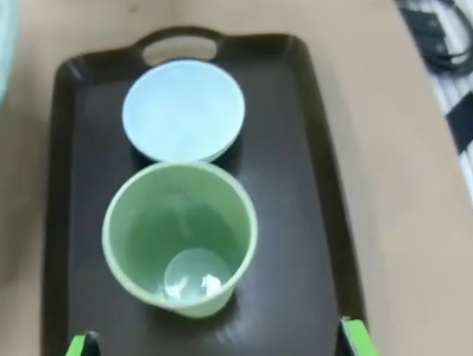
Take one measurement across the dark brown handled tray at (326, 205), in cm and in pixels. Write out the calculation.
True span: about 28.6 cm
Opposite edges: (45, 228), (349, 232)
Span in the image = sqrt((349 - 45)^2 + (232 - 228)^2) = 304 px
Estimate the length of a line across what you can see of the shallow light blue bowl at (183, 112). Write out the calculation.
True span: about 11.6 cm
Opposite edges: (121, 110), (245, 110)
Span in the image = 245 - 121 = 124 px
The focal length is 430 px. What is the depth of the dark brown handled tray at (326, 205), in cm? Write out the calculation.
Depth = focal length * true span / span in the image = 430 * 28.6 / 304 = 40.5 cm
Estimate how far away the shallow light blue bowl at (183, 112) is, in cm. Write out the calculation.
Depth = focal length * true span / span in the image = 430 * 11.6 / 124 = 40.2 cm
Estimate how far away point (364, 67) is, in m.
0.469
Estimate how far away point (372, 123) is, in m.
0.441
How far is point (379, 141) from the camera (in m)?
0.432
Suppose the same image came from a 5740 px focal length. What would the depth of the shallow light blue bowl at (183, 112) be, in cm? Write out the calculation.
Depth = focal length * true span / span in the image = 5740 * 11.6 / 124 = 537.0 cm
